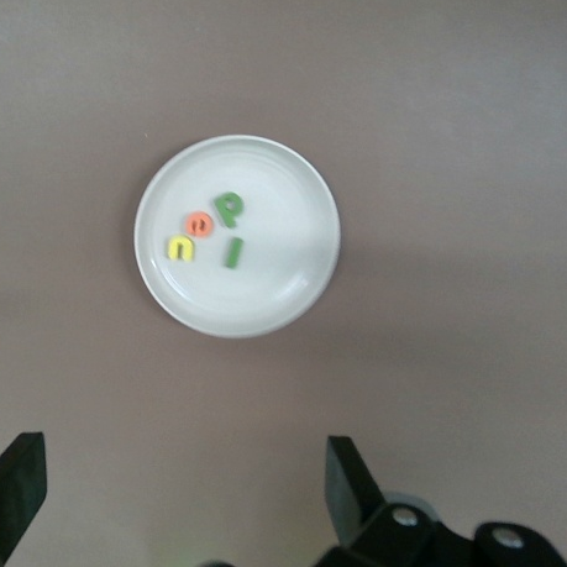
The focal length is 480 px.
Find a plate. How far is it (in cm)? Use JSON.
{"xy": [236, 230], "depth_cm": 48.0}
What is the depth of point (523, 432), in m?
0.57
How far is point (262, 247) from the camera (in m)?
0.49
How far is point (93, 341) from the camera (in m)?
0.51
